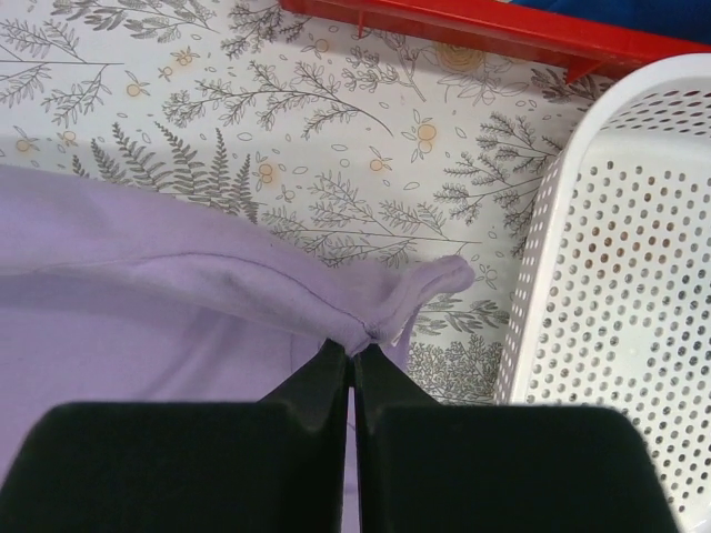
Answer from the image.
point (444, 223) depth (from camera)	32 cm
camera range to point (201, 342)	31 cm
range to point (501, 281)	32 cm
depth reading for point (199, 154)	31 cm
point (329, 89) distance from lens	30 cm
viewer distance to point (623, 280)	32 cm
